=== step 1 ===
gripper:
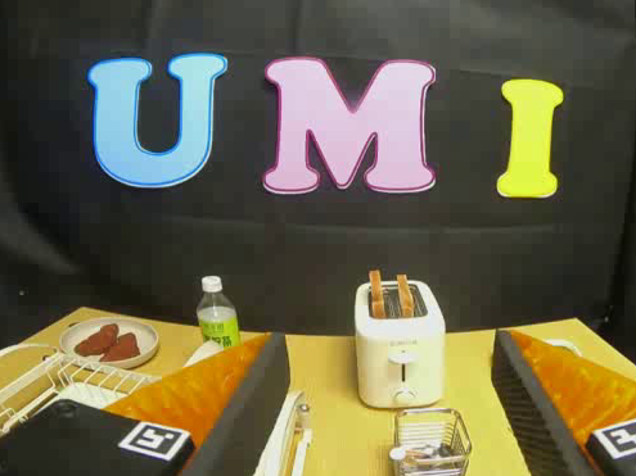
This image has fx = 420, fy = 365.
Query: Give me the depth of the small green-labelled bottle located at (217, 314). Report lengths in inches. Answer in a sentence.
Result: From the viewpoint of this photo, the small green-labelled bottle located at (217, 314) is 23.5in away.
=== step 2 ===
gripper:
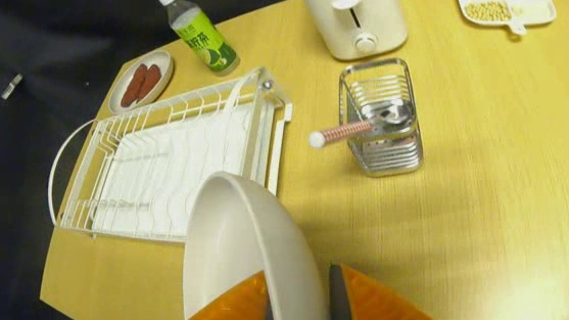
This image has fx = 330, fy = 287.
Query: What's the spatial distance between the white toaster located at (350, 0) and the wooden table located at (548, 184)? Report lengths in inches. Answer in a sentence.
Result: In the real scene, the white toaster located at (350, 0) and the wooden table located at (548, 184) are separated by 13.0in, point to point.
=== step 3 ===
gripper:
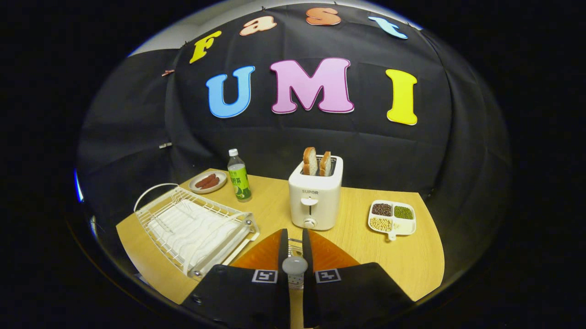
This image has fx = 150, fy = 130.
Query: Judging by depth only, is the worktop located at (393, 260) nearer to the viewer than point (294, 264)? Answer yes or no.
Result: no
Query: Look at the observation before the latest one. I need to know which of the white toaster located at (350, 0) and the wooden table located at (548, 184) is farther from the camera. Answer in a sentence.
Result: Comparing the wooden table located at (548, 184) and the white toaster located at (350, 0), the more distant object is the white toaster.
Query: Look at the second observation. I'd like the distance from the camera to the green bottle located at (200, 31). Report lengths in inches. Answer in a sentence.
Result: Seen from the camera, the green bottle located at (200, 31) lies at a depth of 19.8in.
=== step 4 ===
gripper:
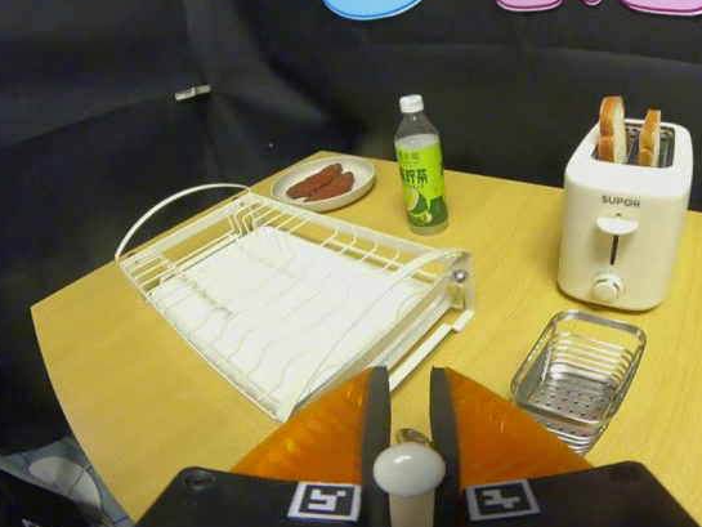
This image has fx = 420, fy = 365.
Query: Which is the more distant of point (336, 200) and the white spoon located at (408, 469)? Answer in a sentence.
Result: Comparing the white spoon located at (408, 469) and point (336, 200), the more distant object is point (336, 200).
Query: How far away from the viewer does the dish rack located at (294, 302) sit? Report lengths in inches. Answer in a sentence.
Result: The distance from the camera to the dish rack located at (294, 302) is 19.4in.
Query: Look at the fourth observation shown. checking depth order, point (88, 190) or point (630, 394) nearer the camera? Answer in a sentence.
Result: From the camera's viewpoint, the closer of point (88, 190) and point (630, 394) is point (630, 394).
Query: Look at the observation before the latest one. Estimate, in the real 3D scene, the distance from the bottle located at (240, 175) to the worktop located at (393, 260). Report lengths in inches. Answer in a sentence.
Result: The real-world distance between the bottle located at (240, 175) and the worktop located at (393, 260) is approximately 20.3in.
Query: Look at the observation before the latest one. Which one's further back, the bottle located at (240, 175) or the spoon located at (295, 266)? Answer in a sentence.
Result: Between the bottle located at (240, 175) and the spoon located at (295, 266), the one lying at greater depth is the bottle.
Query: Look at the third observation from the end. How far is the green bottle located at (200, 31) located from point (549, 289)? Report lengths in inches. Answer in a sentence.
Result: The direct distance between the green bottle located at (200, 31) and point (549, 289) works out to 24.1in.
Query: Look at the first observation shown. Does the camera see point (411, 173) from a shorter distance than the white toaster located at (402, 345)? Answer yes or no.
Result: no
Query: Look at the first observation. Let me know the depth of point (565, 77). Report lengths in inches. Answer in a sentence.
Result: Judging by eye, point (565, 77) is 30.5in from the camera.
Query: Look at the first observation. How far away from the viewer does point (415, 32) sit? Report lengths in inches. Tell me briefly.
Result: The camera is separated from point (415, 32) by 29.7in.
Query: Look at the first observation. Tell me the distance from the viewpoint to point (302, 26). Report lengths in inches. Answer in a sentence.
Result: From where the picture was taken, point (302, 26) is about 29.5in away.
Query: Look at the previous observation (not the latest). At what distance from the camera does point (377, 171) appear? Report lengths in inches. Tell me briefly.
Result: Point (377, 171) lies at roughly 24.3in from the camera.
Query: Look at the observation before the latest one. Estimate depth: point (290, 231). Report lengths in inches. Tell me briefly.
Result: Looking through the camera, point (290, 231) is about 14.7in away.
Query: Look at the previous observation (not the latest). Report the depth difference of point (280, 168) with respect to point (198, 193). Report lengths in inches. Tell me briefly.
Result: The range offset of point (280, 168) beyond point (198, 193) is 6.9in.
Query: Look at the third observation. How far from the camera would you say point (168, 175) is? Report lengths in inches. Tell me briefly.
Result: Along the camera's viewing axis, point (168, 175) is 30.0in out.
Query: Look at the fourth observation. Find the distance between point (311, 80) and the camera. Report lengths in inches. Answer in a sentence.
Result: From where the picture was taken, point (311, 80) is about 33.7in away.
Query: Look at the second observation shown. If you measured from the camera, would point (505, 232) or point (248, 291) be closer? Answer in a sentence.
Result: Of point (505, 232) and point (248, 291), the shallower in depth is point (248, 291).
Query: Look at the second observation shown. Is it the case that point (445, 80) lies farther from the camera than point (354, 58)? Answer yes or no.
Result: no
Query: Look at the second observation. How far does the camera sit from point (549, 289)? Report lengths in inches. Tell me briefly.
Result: The camera is separated from point (549, 289) by 8.3in.
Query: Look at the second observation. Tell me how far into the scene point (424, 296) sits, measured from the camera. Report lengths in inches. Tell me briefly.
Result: The estimated depth of point (424, 296) from the camera is 10.7in.
